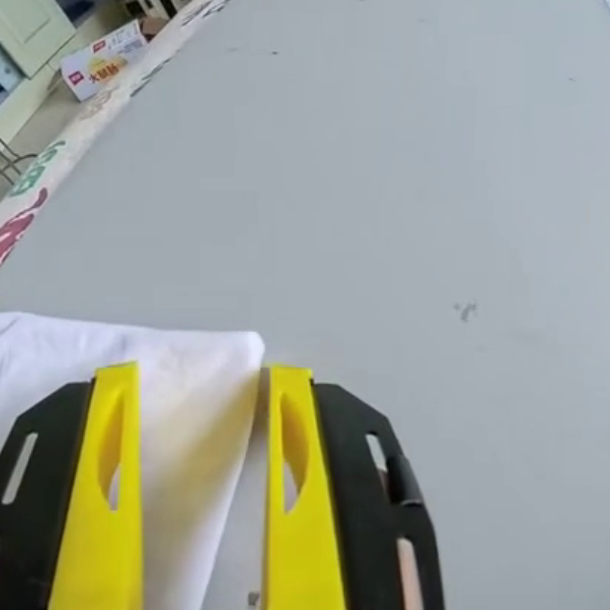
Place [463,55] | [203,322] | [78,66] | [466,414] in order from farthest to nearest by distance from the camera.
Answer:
[78,66] > [463,55] > [203,322] > [466,414]

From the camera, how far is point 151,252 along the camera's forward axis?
0.273m

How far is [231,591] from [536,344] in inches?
6.65

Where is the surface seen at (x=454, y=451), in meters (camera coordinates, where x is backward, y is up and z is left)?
(-0.163, -0.056, -0.063)

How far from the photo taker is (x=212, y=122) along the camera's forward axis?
0.347m

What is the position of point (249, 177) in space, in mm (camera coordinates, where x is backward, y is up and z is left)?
(-291, 89, 36)

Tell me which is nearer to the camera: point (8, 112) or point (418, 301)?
point (418, 301)

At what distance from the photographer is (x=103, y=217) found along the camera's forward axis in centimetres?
31.3

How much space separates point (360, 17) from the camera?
0.406 metres

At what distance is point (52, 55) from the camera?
1.816 meters

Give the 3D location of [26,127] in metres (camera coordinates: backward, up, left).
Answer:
(-1.726, 0.960, 1.318)

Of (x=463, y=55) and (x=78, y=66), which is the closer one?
(x=463, y=55)

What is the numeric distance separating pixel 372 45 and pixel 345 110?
0.373 feet

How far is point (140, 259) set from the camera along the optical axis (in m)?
0.271

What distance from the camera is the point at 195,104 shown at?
14.74 inches

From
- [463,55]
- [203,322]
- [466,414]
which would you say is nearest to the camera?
[466,414]

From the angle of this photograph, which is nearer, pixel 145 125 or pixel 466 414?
pixel 466 414

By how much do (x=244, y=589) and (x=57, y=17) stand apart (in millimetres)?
2663

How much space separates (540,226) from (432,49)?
0.215m

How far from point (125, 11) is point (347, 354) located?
2.938m

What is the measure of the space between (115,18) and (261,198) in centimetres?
275.6

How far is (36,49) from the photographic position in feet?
5.634

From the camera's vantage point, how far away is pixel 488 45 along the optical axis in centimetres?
33.6
